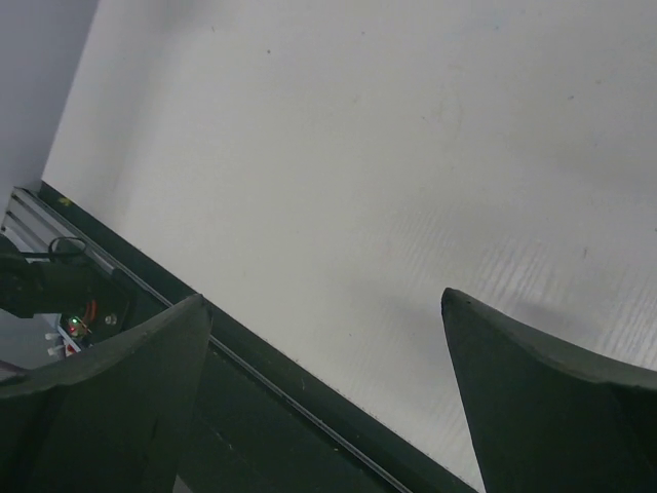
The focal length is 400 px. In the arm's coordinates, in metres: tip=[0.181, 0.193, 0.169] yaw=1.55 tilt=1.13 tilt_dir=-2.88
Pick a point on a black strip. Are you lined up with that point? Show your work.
Black strip: pixel (404, 462)
Where the gripper would land, going straight down: (443, 309)
Error right in the picture ≈ -0.034 m
Error up in the picture ≈ -0.108 m
Picture right, in the arm's axes = (cos(yaw), sin(yaw)) = (cos(1.55), sin(1.55)) = (0.021, 1.000)
Picture up, in the arm's axes = (-sin(yaw), cos(yaw)) = (-1.000, 0.021)
Move = error right * picture right + error up * picture up = -0.034 * (0.021, 1.000) + (-0.108) * (-1.000, 0.021) = (0.107, -0.036) m
New position = tip + move = (0.181, 0.193) + (0.107, -0.036) = (0.288, 0.157) m
Length of the move = sqrt(0.107^2 + (-0.036)^2) = 0.113 m
Lined up (within 0.02 m)? 0.113 >= 0.02, so no
